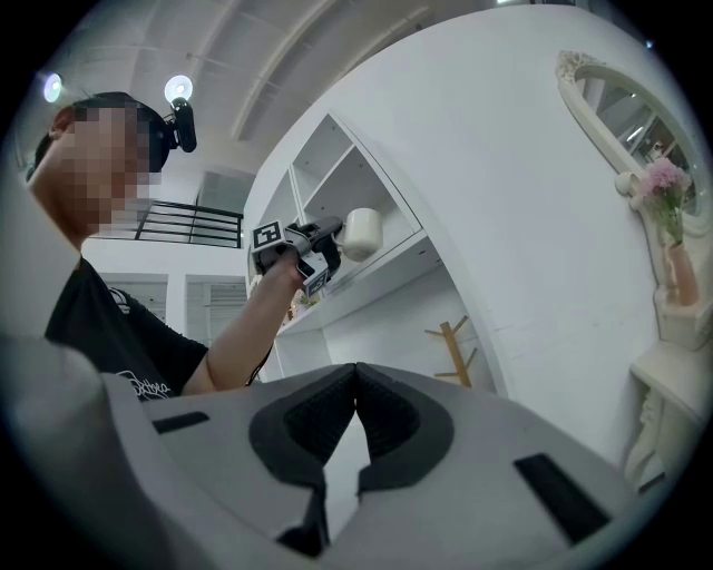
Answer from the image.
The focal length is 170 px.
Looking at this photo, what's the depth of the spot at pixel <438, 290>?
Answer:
18.2 in
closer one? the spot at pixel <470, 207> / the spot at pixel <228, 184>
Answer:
The spot at pixel <470, 207>
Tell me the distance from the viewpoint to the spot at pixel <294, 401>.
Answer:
2.4 in
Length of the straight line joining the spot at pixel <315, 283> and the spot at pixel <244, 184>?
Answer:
172.8 in
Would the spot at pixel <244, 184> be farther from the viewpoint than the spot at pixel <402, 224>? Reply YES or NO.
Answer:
YES
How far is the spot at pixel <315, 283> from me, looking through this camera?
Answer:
11.2 in
